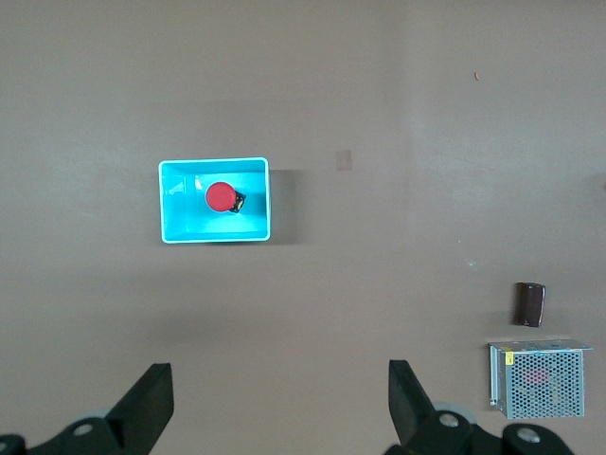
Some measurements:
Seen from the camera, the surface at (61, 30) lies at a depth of 54.4 centimeters.
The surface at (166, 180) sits 49.1 centimeters from the camera.
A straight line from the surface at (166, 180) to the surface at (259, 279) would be 19.4 centimeters long.
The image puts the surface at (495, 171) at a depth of 54.2 centimeters.
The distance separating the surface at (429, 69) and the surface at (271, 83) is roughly 23.4 centimeters.
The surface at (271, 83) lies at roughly 54.2 centimeters from the camera.
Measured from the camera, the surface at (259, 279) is 55.6 centimeters away.
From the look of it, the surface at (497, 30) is 53.2 centimeters from the camera.
